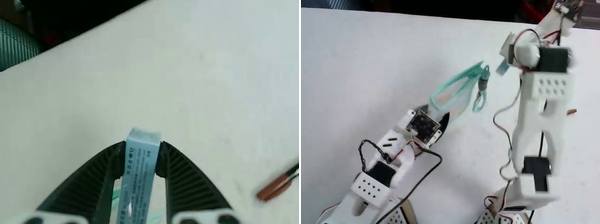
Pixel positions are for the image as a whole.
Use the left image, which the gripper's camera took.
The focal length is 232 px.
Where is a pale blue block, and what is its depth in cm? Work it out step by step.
Pixel: (137, 185)
Edges: (121, 182), (152, 186)
Size in pixels = √((152 − 121)² + (186 − 182)²) = 31 px
Physical size ≈ 1.8 cm
Depth = focal length × physical size ÷ size in pixels = 232 × 1.8 ÷ 31 = 13.5 cm
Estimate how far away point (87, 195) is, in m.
0.092
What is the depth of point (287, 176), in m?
0.273
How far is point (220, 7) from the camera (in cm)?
35.6
